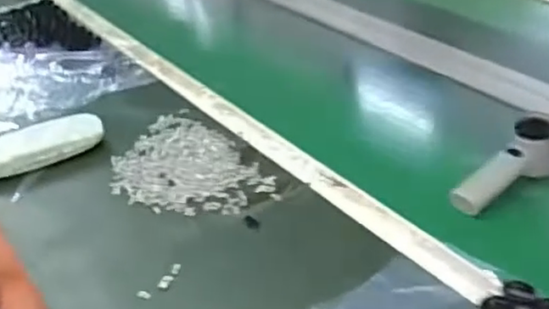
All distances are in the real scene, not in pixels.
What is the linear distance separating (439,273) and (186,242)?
254mm

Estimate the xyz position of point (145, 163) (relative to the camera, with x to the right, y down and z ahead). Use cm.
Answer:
(-15.6, 1.1, 78.7)

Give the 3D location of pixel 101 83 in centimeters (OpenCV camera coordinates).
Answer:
(-25.8, -10.6, 96.3)

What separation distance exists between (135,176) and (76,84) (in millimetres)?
265

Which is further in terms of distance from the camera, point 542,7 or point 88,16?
point 542,7

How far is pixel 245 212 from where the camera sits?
0.710 metres

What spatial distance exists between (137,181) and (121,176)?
2.2 centimetres

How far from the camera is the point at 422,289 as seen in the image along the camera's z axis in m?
0.598

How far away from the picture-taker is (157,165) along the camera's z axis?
0.783 metres

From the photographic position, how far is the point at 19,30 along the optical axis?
3.661ft

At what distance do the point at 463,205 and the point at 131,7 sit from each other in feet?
4.058

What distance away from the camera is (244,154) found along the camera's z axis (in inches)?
31.41

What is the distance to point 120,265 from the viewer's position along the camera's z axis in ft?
2.129

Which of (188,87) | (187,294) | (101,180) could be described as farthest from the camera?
(188,87)

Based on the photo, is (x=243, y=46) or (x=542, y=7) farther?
(x=243, y=46)

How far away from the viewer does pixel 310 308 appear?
1.970ft

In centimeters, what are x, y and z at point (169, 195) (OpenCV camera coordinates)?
(-12.0, 4.7, 73.9)

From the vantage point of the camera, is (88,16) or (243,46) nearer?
(88,16)

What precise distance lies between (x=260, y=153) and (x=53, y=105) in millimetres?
328

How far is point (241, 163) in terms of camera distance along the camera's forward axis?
0.784 metres

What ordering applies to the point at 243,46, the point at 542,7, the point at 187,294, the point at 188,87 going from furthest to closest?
the point at 243,46, the point at 542,7, the point at 188,87, the point at 187,294

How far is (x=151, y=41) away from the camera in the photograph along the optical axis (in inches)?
68.38

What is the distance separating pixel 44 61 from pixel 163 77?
20.8cm
